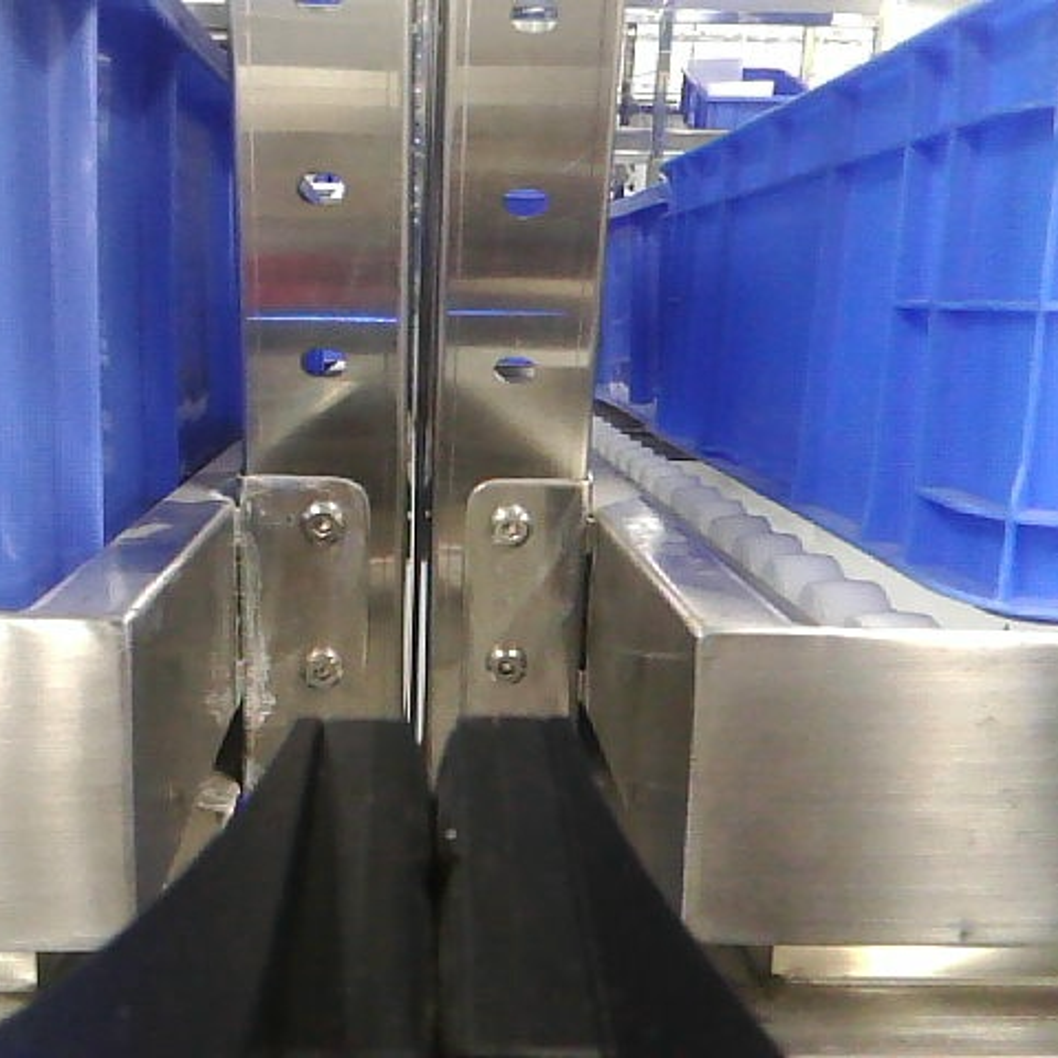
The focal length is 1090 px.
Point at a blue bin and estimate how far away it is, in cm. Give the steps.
Pixel: (907, 329)
Endpoints: (901, 47), (901, 567)
Apparent size = 567 − 47 = 520 px
True size ≈ 15.7 cm
Distance = focal length × true size ÷ apparent size = 1090 × 15.7 ÷ 520 = 32.9 cm
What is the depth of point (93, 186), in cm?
28.1
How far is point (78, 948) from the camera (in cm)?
20.9
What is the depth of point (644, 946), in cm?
7.2
